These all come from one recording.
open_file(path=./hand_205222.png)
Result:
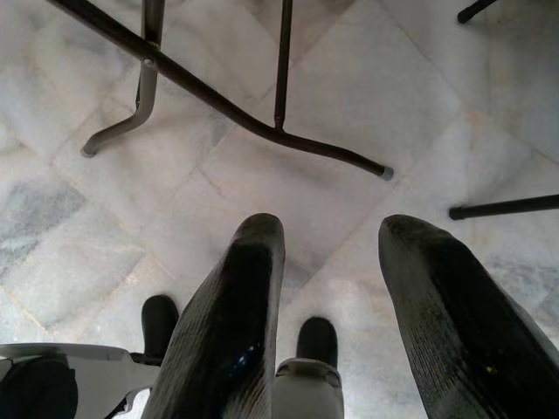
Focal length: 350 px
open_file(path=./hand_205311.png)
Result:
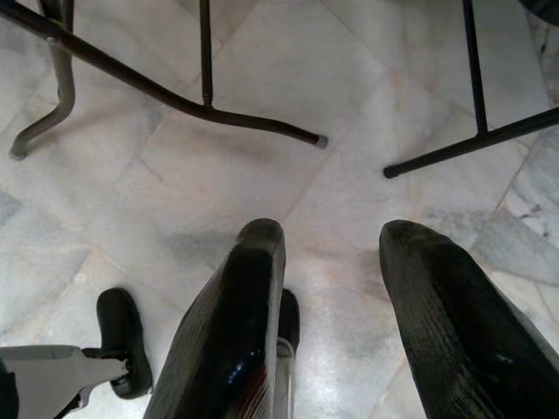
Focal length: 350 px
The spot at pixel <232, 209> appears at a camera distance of 68.1 cm.
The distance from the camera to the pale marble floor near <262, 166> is 69.4 cm.
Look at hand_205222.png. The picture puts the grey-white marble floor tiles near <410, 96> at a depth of 70.4 cm.
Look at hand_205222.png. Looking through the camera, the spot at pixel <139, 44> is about 37.6 cm away.
